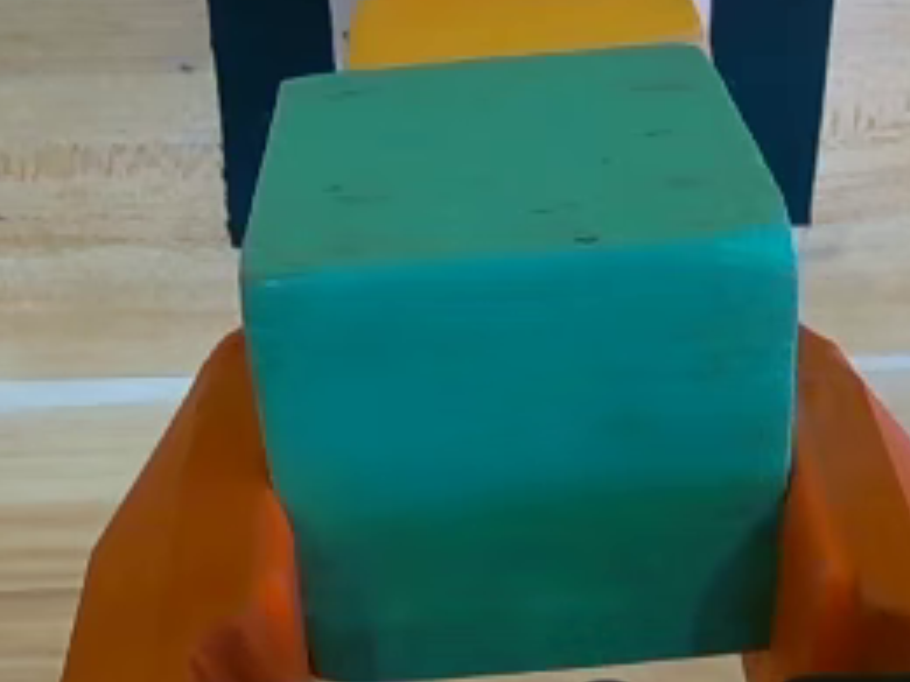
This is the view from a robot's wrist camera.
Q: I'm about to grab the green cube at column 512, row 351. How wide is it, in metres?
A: 0.043 metres wide.
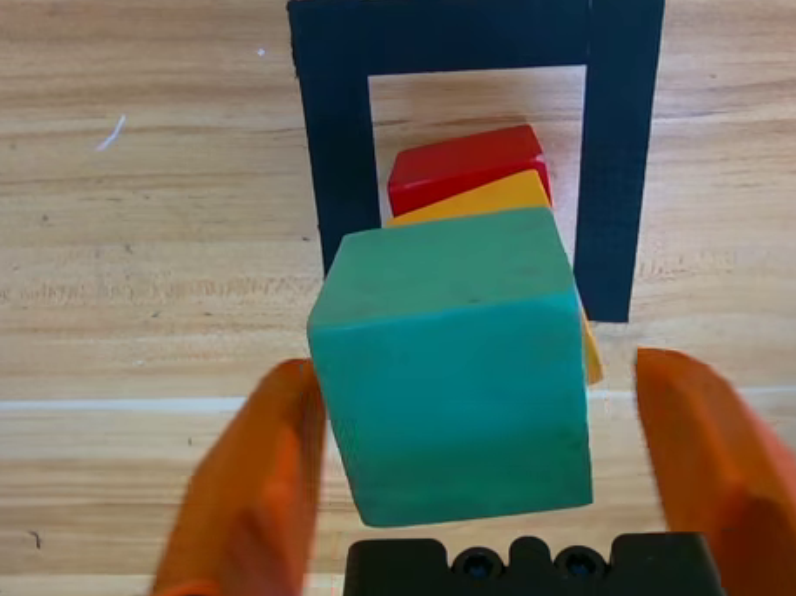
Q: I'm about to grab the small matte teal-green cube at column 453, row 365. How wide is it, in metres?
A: 0.042 metres wide.
